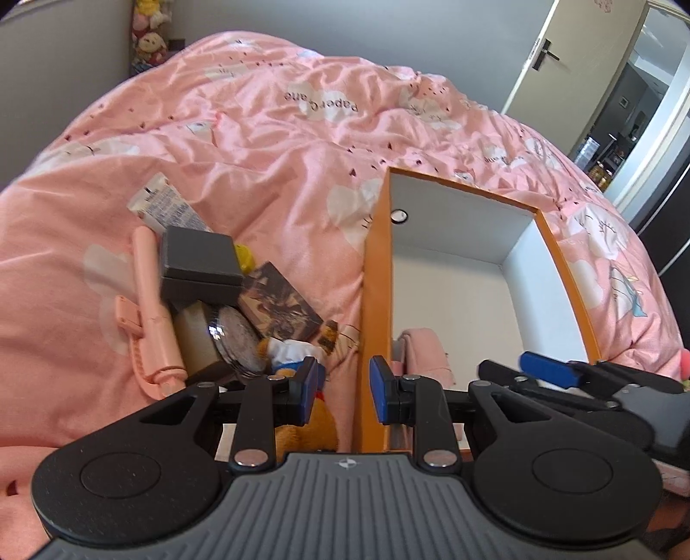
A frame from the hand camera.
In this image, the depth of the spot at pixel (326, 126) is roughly 0.599 metres.
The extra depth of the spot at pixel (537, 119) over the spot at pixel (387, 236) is 1.551 metres.
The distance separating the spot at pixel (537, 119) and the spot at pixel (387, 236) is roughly 2.388 metres.
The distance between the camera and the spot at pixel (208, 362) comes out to 0.240 metres.
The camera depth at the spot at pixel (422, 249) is 0.440 metres.
